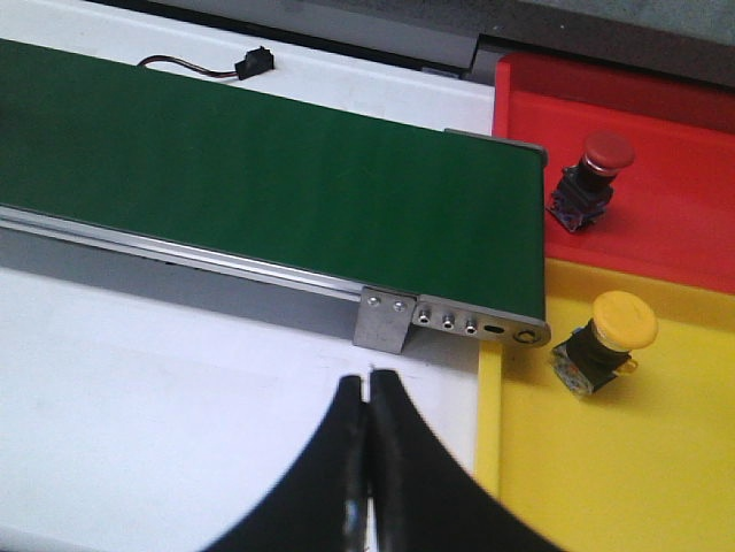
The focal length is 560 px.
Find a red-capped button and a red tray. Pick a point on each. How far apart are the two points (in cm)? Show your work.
Red-capped button: at (609, 150), depth ≈ 41.4 cm
Red tray: at (667, 227), depth ≈ 47.9 cm
Difference in the image plane ≈ 9.3 cm
Depth difference = 47.9 − 41.4 = 6.5 cm
Distance = √(difference in the image plane² + depth difference²) = √(9.3² + 6.5²) = 11.3 cm
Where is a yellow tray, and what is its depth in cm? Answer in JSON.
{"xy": [624, 468], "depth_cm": 35.3}
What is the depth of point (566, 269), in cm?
41.2
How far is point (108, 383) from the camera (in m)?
0.355
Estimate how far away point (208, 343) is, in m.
0.378
